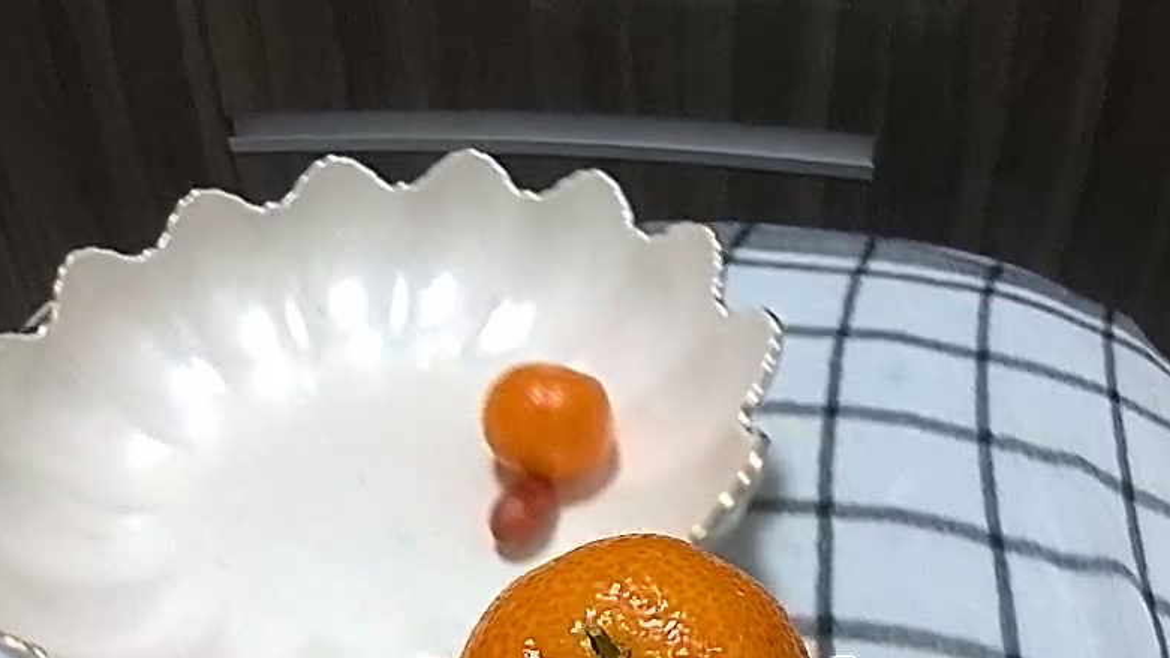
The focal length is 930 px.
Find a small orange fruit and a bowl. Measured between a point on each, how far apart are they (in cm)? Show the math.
Small orange fruit: at (549, 418), depth ~ 29.8 cm
Bowl: at (216, 492), depth ~ 31.9 cm
Gap in the image plane ~ 13.0 cm
Depth gap = 31.9 - 29.8 = 2.1 cm
Straight-line distance = sqrt(gap in the image plane**2 + depth gap**2) = sqrt(13.0**2 + 2.1**2) = 13.2 cm
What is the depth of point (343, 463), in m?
0.331
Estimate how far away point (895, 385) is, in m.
0.369
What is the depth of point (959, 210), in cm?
71.9
